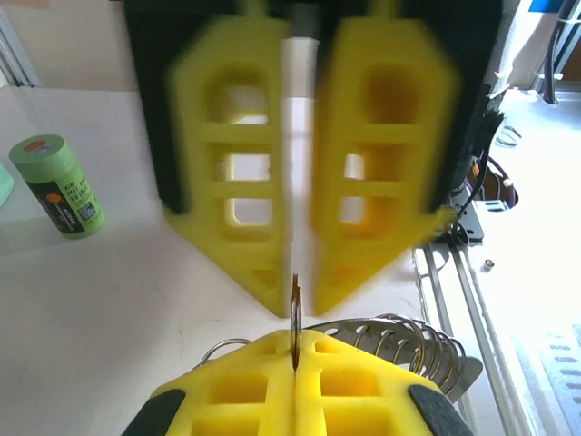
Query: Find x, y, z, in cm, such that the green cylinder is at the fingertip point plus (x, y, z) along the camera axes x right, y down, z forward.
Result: (-23.3, -9.0, 23.7)
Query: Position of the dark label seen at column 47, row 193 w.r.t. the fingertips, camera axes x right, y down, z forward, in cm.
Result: (-24.3, -5.9, 25.7)
